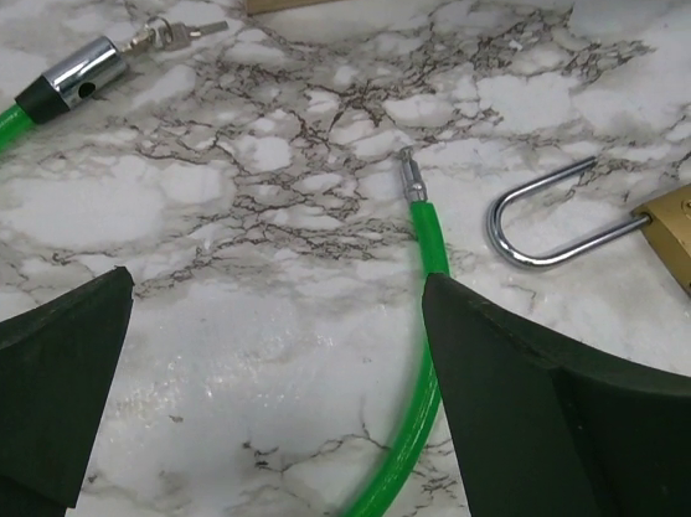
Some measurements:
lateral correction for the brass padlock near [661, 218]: right
